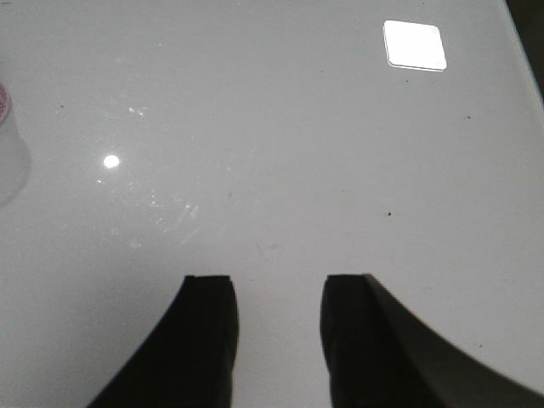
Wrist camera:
Question: Given point column 212, row 15 and point column 474, row 217, return the one closer to the camera. Answer in a sentence.
Answer: It looks like point column 474, row 217 is nearer.

Question: how far point column 235, row 330 from point column 485, row 228
Tell me briefly.
Answer: 36.8 centimetres

Question: Is point column 161, row 270 or point column 318, row 181 the nearer one? Answer in a sentence.
Answer: Point column 161, row 270 sits closer.

Question: How far away from the viewer does point column 485, row 228 sit? Tell me briefly.
Answer: Depth: 40.3 centimetres.

Question: Checking: how far is point column 110, row 213 from my camera right now? Tell me briefly.
Answer: Looks like 36.0 centimetres.

Question: If you measured straight from point column 161, row 270 to point column 212, row 15 with a ruler, what would you get? Answer in a sentence.
Answer: The distance is about 30.4 centimetres.

Question: Point column 235, row 330 is how far from the camera? Tell me briefly.
Answer: Depth: 10.4 centimetres.

Question: What's the straight distance from point column 318, row 181 over to point column 110, row 213? Answer in a sentence.
Answer: I'd say 19.1 centimetres.

